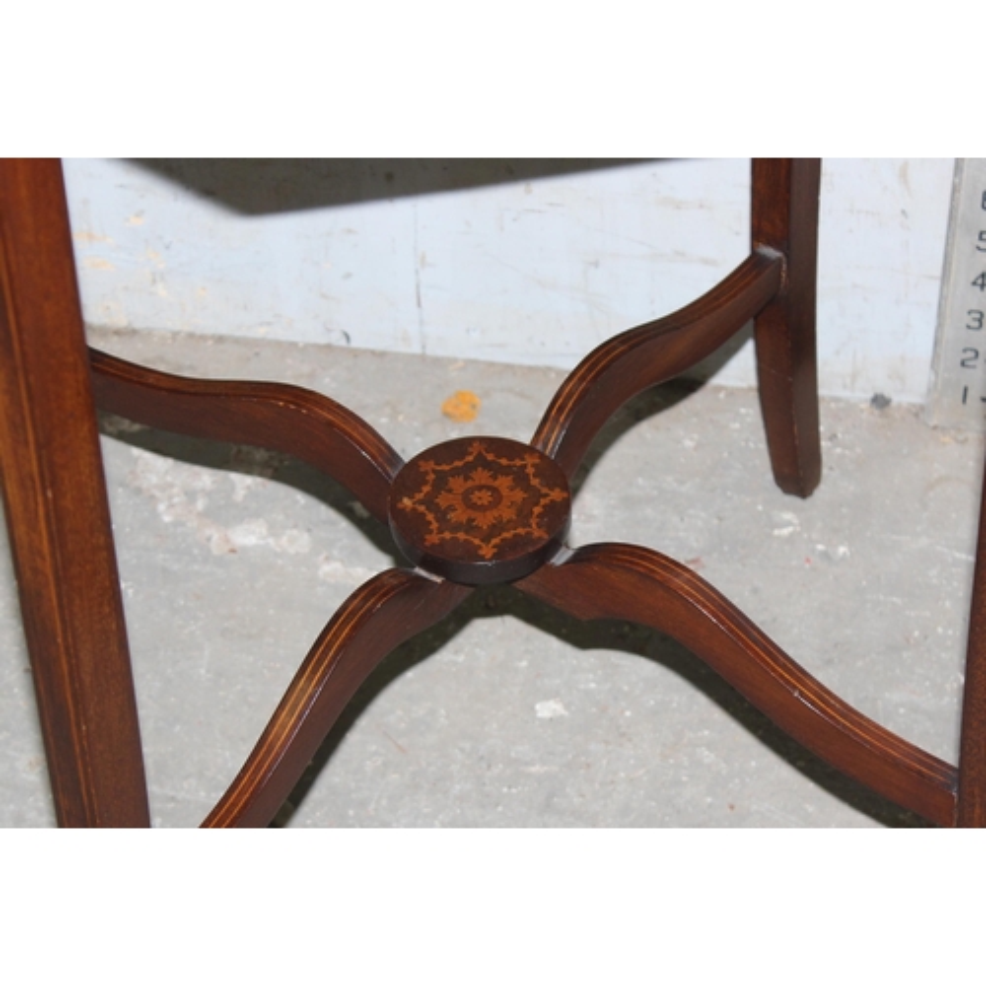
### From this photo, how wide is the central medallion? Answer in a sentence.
That'd be about 0.3 feet.

